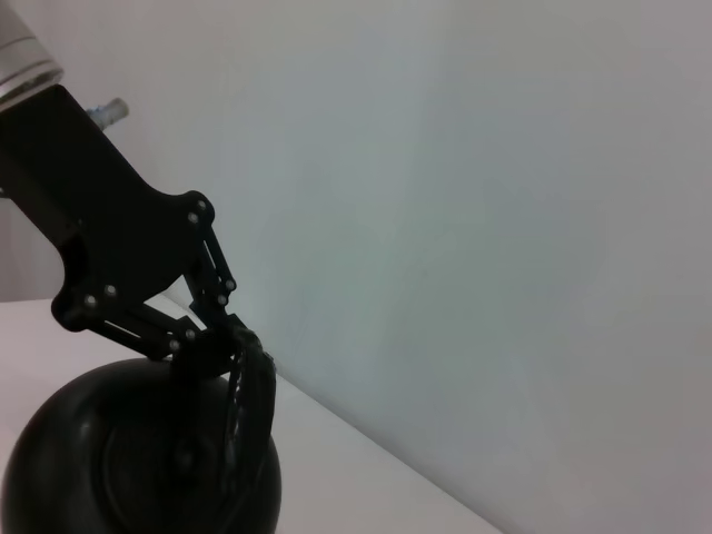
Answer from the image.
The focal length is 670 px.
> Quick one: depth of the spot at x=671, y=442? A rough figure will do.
Approximately 0.39 m
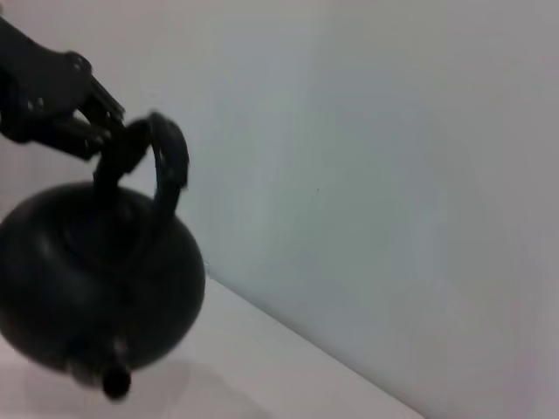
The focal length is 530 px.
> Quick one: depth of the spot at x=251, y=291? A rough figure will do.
Approximately 0.61 m
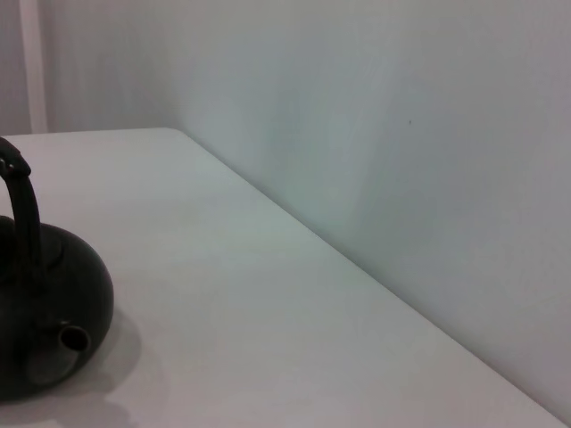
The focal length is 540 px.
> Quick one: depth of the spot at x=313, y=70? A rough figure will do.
Approximately 0.54 m
